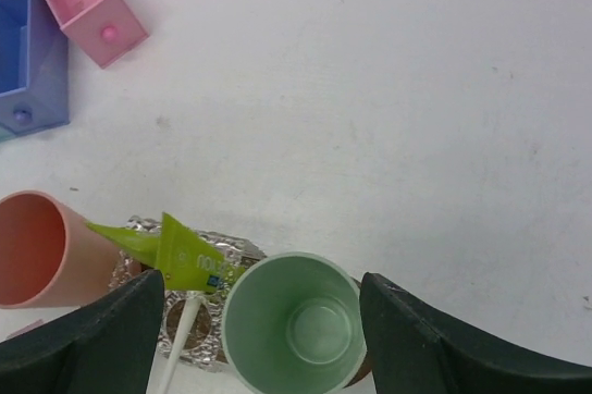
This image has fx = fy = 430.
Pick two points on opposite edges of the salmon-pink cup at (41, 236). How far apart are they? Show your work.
Physical size ≈ 8.4 cm
Opposite edges: (40, 192), (44, 307)
Apparent size = √((44 - 40)² + (307 - 192)²) = 115 px
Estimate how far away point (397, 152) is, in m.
0.418
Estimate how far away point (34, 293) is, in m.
0.351
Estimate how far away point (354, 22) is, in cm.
46.5
